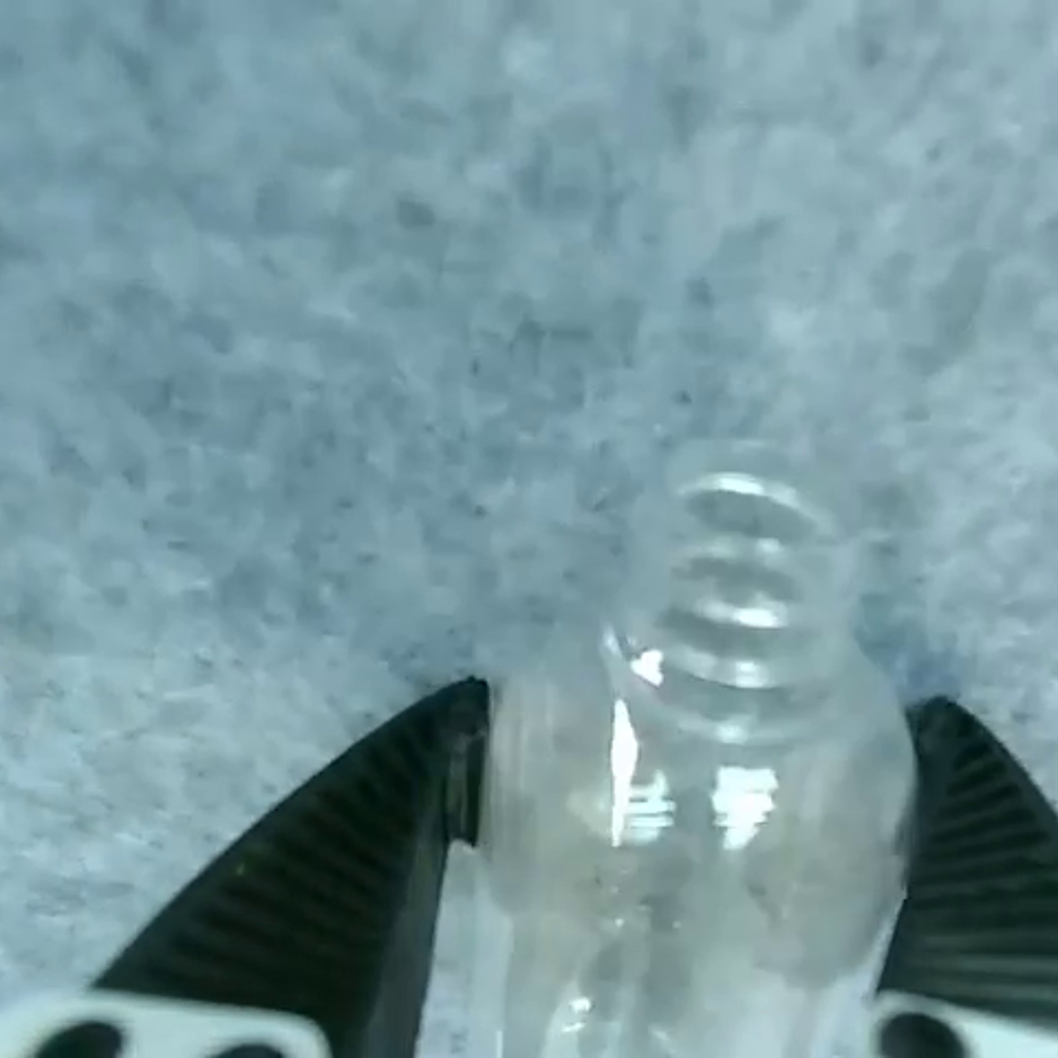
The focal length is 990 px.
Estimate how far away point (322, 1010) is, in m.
0.080
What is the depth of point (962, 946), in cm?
8.5
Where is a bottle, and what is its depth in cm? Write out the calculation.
Position in the image: (704, 765)
Edge pixels: (491, 746), (914, 760)
Size in the image = √((914 - 491)² + (760 - 746)²) = 423 px
Actual size ≈ 4.7 cm
Depth = focal length × actual size / size in the image = 990 × 4.7 / 423 = 11.0 cm
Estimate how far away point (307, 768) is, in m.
0.128
